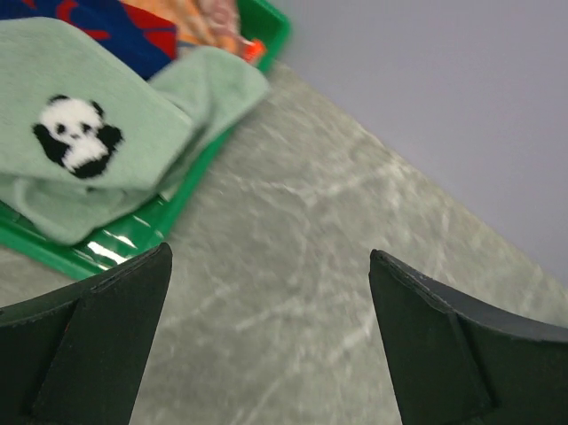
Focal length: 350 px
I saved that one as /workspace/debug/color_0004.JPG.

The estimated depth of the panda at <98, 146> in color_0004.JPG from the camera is 0.277 metres.
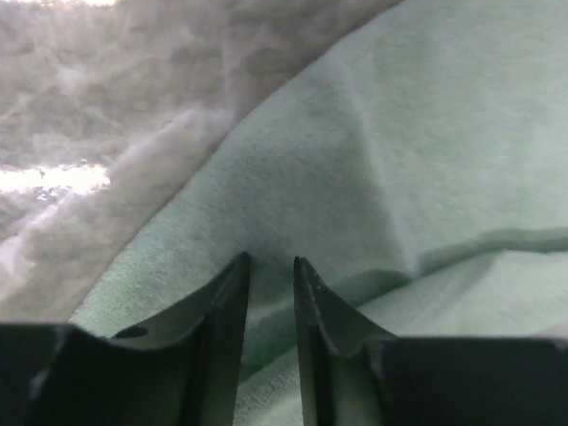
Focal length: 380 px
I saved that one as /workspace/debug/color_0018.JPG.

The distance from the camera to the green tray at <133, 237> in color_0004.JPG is 0.350 metres.
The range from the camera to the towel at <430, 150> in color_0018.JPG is 0.153 metres.
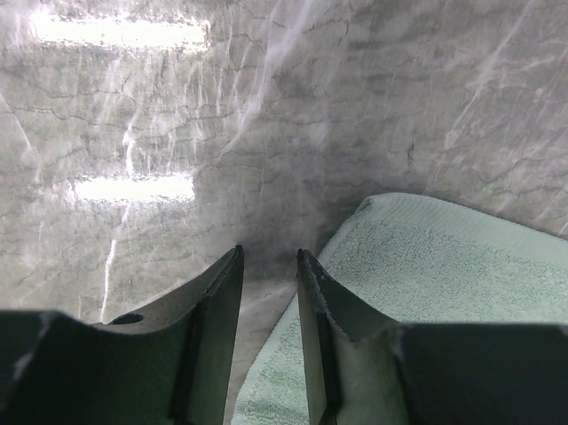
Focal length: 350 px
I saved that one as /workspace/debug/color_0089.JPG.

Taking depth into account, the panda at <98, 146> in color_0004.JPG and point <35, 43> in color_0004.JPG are 0.080 metres apart.
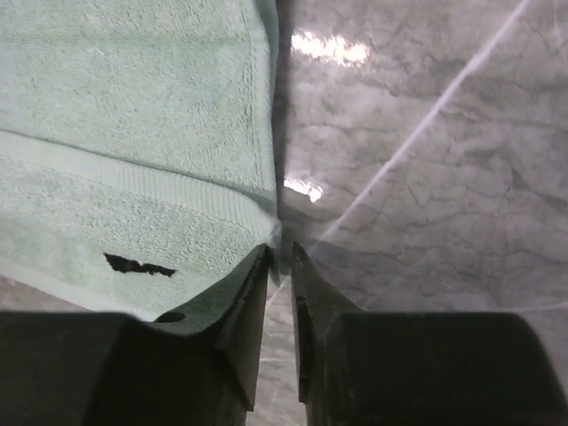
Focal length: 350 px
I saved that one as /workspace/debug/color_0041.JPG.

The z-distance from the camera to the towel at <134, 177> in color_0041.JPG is 0.168 metres.
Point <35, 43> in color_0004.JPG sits 0.246 metres from the camera.
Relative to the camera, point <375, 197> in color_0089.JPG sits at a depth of 0.146 metres.
